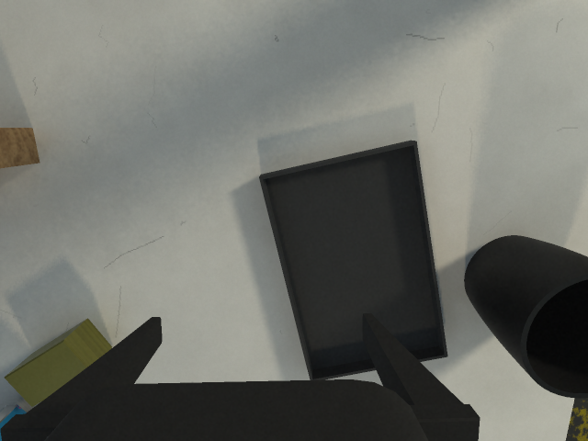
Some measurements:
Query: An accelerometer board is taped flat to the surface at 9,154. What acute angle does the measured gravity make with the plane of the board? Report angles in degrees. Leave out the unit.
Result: 0
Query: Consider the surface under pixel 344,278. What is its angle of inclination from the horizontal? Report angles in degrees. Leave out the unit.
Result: 0
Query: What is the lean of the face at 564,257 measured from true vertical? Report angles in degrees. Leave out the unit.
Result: 1
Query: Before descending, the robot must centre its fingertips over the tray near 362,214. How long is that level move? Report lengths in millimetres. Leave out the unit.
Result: 56
